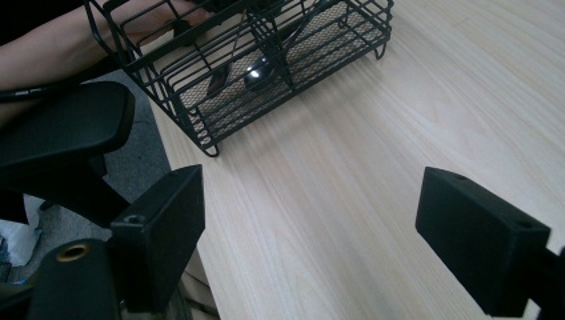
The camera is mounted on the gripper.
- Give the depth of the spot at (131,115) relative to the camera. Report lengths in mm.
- Around 310 millimetres.
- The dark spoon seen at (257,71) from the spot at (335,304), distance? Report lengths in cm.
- That's roughly 20.9 centimetres.
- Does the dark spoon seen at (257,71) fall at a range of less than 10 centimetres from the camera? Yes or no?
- No.
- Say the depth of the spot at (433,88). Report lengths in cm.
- Depth: 26.4 centimetres.
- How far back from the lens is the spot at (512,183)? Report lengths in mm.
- Around 216 millimetres.
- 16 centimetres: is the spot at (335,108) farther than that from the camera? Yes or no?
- Yes.
